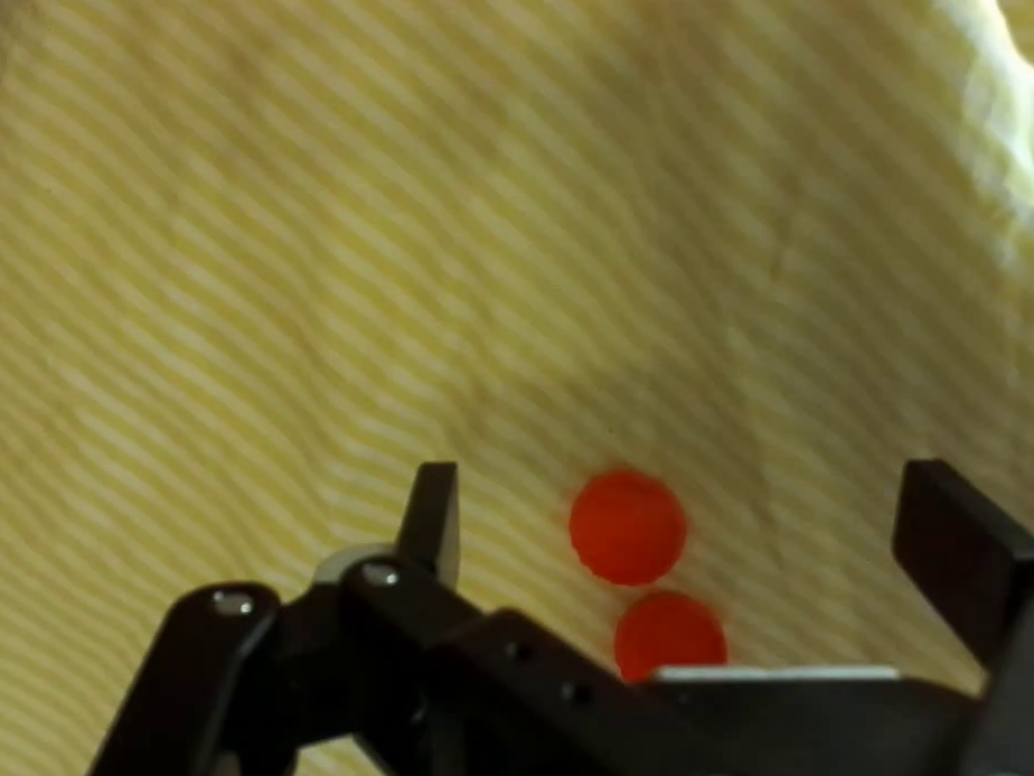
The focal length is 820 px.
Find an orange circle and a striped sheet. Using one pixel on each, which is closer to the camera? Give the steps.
Orange circle: at (628, 514), depth ~ 22.1 cm
Striped sheet: at (757, 237), depth ~ 19.2 cm
Comparison: 19.2 < 22.1
Closer to the camera: striped sheet
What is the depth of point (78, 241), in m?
0.230
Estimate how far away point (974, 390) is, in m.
0.186
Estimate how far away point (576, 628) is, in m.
0.235
